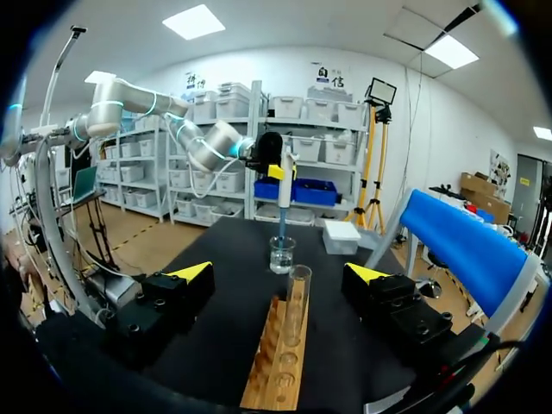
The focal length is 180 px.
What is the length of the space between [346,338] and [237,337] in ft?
0.651

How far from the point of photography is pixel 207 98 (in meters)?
1.737

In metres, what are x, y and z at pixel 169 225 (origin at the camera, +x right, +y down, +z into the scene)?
(-1.552, 0.338, 2.213)

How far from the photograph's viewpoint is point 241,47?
190.2 cm

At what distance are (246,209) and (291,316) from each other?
6.210ft

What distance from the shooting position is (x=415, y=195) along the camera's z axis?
261 millimetres

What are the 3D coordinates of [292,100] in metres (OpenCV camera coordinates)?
(0.128, -0.995, 1.597)

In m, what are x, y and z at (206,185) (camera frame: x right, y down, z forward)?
(-0.868, -0.196, 2.035)

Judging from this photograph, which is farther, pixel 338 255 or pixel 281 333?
pixel 338 255

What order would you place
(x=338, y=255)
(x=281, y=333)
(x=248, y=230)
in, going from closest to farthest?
(x=281, y=333) → (x=338, y=255) → (x=248, y=230)

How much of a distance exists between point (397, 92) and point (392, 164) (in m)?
1.065

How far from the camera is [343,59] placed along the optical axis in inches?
71.41

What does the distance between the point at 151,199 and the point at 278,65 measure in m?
2.821

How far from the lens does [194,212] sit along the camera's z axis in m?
2.271

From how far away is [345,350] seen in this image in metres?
0.223

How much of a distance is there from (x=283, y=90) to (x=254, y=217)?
5.460 ft

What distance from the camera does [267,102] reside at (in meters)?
2.043

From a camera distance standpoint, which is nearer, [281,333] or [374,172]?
[281,333]

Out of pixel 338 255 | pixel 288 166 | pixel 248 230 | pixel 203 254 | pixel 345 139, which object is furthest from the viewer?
pixel 345 139

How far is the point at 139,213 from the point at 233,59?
114.91 inches

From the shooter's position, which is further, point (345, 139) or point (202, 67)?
point (202, 67)

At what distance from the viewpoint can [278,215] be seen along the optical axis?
2.120m

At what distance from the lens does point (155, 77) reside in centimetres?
220.7
